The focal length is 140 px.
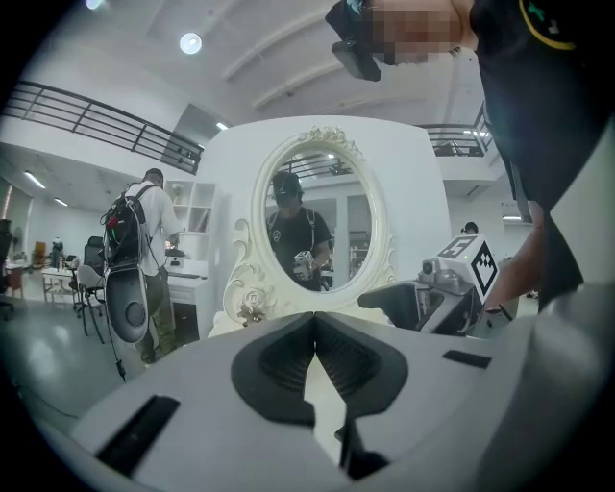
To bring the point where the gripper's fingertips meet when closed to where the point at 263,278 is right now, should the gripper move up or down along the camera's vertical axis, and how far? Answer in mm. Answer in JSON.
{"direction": "down", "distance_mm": 47}

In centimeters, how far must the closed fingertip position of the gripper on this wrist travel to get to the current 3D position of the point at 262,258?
32.2

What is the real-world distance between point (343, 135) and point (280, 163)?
0.312 metres

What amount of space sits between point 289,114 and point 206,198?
4.284 m

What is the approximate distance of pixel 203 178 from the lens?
235.7 cm

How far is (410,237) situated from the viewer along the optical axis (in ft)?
2.396

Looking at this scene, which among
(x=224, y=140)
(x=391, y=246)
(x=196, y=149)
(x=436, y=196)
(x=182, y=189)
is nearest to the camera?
(x=391, y=246)

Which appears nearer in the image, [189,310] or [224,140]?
[189,310]

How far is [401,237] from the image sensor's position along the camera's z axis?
2.458 ft

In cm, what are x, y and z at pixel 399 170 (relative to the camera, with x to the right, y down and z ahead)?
(59.9, -48.4, 80.9)

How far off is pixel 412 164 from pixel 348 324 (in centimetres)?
113.0

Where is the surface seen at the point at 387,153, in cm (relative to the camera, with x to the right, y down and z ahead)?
(56.3, -64.4, 85.9)

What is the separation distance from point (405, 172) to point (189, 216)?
2085 millimetres

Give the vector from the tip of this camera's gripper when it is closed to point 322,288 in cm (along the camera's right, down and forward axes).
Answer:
(4.1, 10.9, 39.5)

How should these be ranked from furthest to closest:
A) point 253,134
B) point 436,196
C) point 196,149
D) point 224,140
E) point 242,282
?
point 196,149 > point 224,140 > point 253,134 > point 436,196 > point 242,282

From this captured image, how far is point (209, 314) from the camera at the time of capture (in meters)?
1.272

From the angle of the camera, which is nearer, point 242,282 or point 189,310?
point 242,282

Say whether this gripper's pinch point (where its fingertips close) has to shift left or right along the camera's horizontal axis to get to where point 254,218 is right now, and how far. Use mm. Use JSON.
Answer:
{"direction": "left", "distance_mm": 164}

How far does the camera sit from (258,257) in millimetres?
399

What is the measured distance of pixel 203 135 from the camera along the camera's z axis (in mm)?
2851

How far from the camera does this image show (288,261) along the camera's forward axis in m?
0.462

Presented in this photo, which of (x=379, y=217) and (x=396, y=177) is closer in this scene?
(x=379, y=217)

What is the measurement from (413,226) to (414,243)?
0.102m

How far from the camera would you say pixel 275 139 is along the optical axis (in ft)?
5.114

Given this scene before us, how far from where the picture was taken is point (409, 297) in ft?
0.655

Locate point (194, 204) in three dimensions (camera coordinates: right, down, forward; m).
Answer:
(-1.325, -0.459, 1.402)

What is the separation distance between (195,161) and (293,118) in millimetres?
2918
